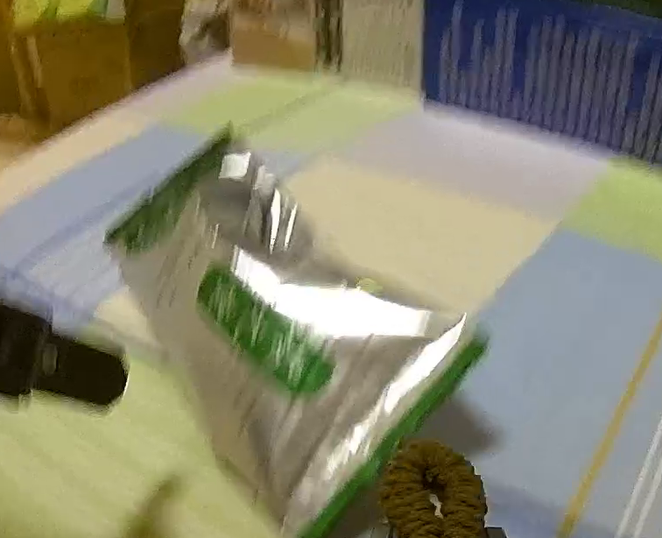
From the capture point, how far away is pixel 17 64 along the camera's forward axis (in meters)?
1.247

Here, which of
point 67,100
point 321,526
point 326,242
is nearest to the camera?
point 321,526

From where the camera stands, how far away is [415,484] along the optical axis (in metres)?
0.140

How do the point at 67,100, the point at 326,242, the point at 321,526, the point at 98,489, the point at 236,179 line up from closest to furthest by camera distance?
1. the point at 321,526
2. the point at 98,489
3. the point at 236,179
4. the point at 326,242
5. the point at 67,100

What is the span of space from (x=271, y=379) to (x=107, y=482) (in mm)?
66

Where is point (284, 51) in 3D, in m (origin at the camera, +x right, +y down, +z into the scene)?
(-0.042, -0.176, 0.510)

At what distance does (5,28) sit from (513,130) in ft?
4.136

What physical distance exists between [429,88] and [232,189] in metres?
0.225

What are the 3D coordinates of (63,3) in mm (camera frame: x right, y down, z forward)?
(-476, -476, 1018)

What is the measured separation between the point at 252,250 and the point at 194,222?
0.112 ft

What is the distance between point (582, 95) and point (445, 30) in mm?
102

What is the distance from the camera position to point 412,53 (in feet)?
1.479

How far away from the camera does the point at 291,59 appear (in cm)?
51.0

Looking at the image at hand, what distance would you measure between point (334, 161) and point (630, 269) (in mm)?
178

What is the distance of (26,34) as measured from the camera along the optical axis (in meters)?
1.113

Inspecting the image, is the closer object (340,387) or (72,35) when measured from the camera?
(340,387)

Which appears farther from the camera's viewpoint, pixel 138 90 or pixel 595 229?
pixel 138 90

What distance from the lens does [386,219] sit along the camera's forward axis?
322mm

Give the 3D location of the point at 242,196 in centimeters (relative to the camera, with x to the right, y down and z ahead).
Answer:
(-3.6, -3.0, 26.4)

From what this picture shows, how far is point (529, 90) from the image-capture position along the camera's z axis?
39.7 cm

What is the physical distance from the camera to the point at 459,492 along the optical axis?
13.6 cm

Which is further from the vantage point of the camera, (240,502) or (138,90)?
(138,90)

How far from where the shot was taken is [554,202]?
330 millimetres
